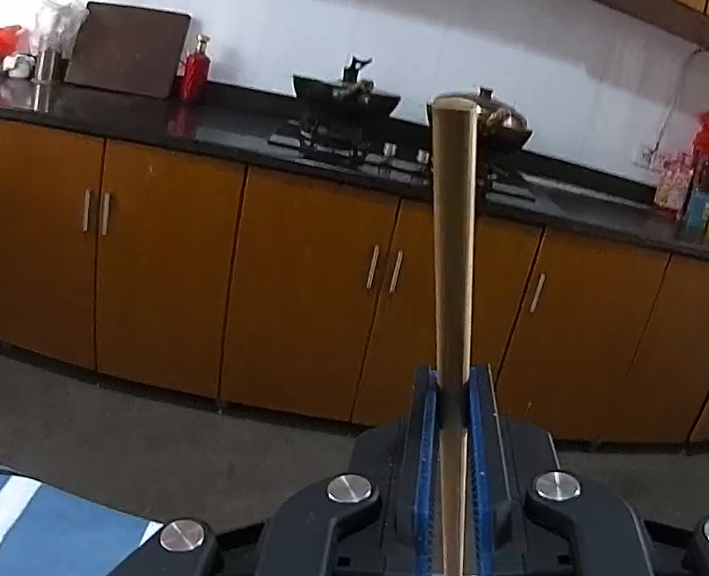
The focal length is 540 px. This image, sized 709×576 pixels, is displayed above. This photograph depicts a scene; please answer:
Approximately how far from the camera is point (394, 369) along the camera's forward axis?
57.10 inches

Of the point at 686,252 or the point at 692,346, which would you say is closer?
the point at 686,252

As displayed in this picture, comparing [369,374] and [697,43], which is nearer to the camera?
[369,374]

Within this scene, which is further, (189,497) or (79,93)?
(79,93)

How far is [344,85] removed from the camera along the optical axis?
4.310ft

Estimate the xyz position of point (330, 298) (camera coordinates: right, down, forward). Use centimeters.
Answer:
(-6.1, 2.7, 136.6)

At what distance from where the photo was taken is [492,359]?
56.99 inches

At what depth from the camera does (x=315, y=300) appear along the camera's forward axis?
1367 millimetres

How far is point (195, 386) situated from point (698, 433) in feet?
5.429

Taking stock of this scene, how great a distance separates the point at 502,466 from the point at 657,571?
0.031m

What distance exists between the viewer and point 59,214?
4.154 ft

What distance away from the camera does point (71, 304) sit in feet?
4.473

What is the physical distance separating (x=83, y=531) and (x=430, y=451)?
38.4cm

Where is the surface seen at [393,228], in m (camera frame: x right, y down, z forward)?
(0.093, -0.144, 1.299)

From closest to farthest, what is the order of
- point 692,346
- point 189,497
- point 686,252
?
1. point 189,497
2. point 686,252
3. point 692,346

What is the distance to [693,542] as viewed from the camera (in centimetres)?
6.0

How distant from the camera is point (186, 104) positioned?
161.8cm

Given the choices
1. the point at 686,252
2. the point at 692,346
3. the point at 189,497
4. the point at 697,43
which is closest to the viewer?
the point at 189,497

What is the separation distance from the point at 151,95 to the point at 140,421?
1008 mm

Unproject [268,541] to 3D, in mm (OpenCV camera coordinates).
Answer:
(-13, 35, 70)

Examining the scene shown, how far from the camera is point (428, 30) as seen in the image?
163.1 centimetres

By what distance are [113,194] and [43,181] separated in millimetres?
217

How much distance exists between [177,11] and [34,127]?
0.667 m
